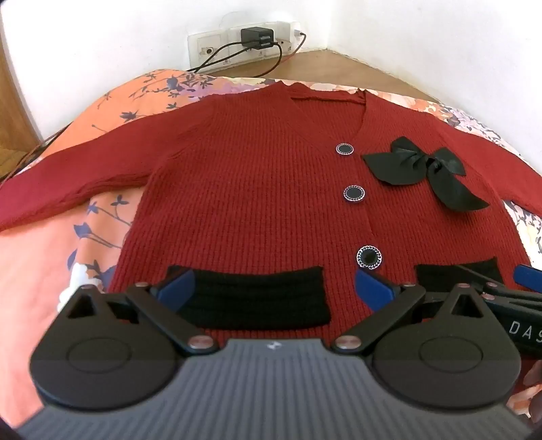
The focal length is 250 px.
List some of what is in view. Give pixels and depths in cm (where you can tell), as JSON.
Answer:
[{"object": "floral bedsheet", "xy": [44, 270]}, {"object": "red knitted cardigan", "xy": [257, 189], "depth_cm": 24.1}]

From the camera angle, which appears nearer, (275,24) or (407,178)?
(407,178)

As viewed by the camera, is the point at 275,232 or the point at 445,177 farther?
the point at 445,177

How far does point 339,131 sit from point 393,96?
21.4cm

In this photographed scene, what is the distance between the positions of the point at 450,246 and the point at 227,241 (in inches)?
8.44

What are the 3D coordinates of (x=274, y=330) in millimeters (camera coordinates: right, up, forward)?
(-1, -82, 160)

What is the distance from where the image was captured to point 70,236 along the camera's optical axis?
0.668 feet

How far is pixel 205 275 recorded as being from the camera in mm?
180

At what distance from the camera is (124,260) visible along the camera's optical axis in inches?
6.93

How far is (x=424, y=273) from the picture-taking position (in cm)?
18.9

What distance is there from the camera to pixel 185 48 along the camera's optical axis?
1.310 feet

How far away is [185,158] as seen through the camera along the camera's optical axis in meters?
0.265

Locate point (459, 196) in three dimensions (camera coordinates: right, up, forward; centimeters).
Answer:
(22.2, 1.8, 24.4)

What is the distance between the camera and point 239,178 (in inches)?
9.81

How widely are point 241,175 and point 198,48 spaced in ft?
1.159

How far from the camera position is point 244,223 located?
0.216 metres

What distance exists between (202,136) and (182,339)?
0.271 m

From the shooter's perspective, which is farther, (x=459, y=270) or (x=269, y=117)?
(x=269, y=117)
